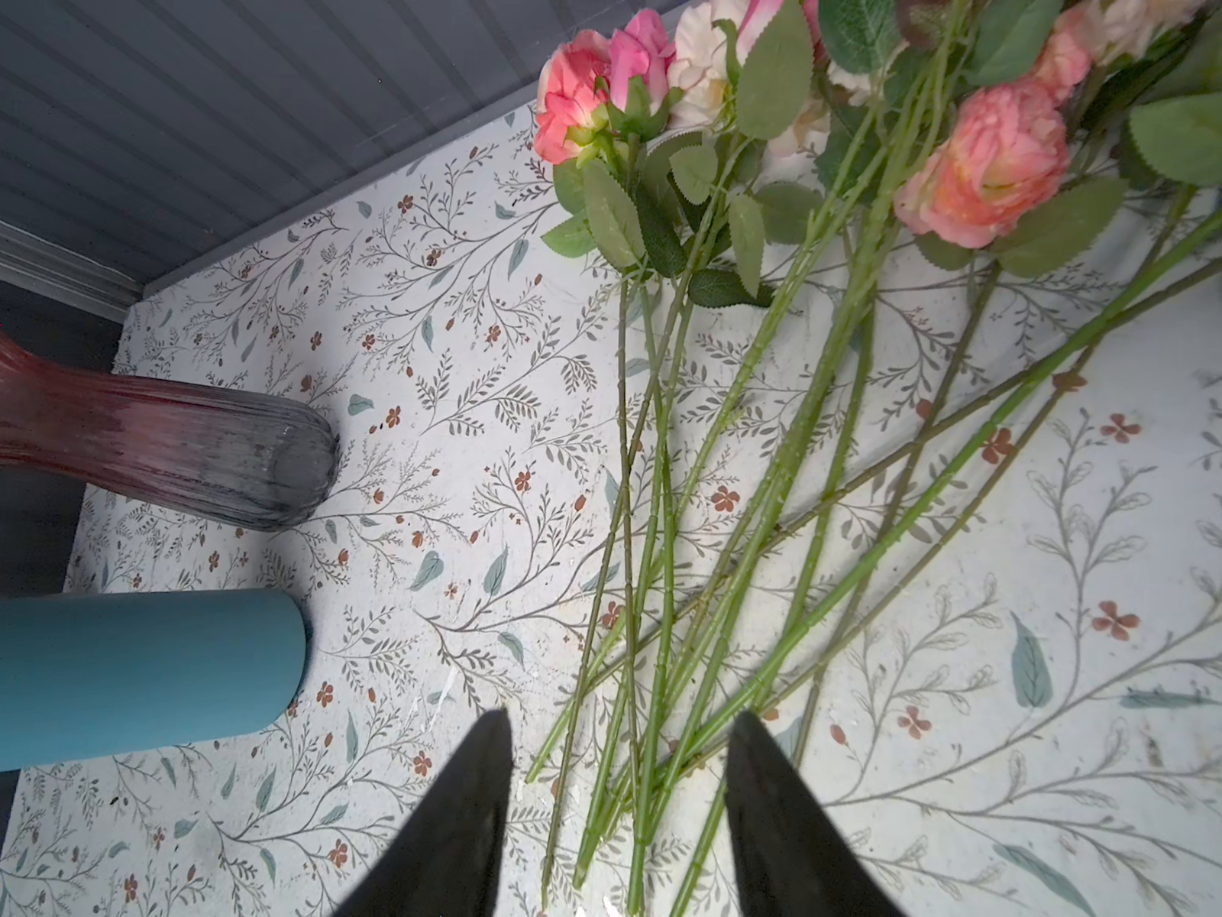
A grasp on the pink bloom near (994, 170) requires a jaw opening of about five centimetres.
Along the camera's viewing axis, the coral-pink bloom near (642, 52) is thirty-two centimetres out.
